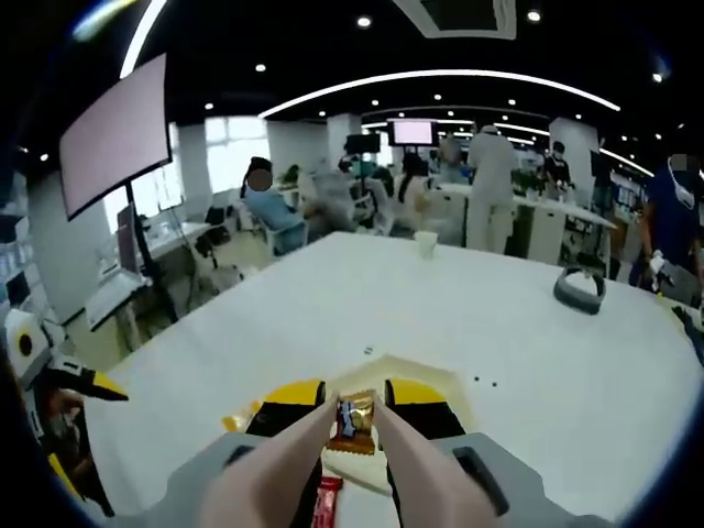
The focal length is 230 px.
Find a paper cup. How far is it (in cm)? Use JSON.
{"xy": [426, 239], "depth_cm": 71.9}
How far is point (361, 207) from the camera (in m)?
2.394
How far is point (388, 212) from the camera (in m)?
2.151
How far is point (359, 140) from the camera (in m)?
3.373
